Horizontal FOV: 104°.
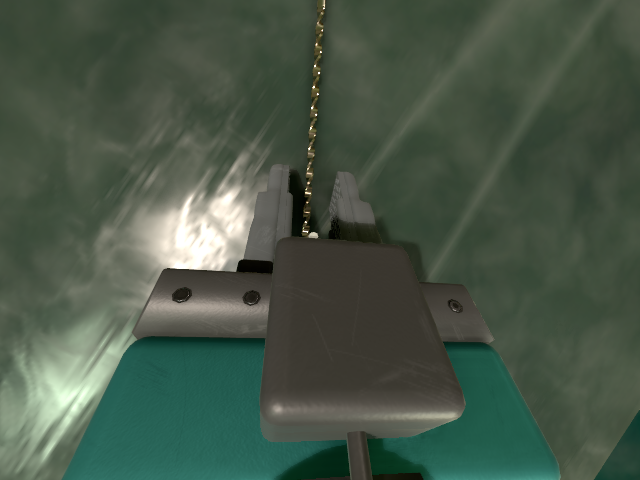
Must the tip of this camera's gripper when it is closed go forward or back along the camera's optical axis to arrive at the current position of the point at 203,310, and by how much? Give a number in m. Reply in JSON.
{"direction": "back", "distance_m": 0.091}

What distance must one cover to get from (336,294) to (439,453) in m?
0.038

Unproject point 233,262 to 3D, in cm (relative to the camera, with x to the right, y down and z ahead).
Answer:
(-5.6, 1.4, 16.1)

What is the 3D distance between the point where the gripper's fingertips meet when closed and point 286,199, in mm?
39

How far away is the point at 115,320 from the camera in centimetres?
15.4

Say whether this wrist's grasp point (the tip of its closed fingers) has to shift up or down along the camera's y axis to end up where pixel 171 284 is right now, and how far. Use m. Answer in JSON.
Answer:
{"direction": "down", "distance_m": 0.044}

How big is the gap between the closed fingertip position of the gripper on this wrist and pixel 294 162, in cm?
2.1

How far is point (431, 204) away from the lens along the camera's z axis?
176mm

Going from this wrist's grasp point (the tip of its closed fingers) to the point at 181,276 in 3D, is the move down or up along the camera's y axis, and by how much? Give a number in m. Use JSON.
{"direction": "down", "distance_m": 0.042}

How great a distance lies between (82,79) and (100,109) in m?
0.018

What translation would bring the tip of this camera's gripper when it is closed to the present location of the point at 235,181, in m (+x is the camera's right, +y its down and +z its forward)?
(-0.047, -0.005, 0.002)

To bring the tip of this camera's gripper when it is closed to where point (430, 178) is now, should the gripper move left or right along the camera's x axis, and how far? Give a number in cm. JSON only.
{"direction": "right", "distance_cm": 8.3}

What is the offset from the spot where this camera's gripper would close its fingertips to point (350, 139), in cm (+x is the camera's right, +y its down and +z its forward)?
(2.6, -3.4, 1.0)

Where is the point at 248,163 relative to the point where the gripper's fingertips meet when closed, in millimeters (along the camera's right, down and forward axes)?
(-39, -16, 2)

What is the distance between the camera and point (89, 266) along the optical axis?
5.88 inches

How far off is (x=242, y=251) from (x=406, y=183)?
12.0 cm

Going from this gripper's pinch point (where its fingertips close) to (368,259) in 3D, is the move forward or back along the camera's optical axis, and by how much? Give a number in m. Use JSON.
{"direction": "back", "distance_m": 0.100}

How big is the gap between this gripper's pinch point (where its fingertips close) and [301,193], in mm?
11

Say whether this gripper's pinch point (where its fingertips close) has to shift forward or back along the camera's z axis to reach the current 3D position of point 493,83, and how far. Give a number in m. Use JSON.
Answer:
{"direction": "forward", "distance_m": 0.020}

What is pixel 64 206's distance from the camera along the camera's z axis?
145mm
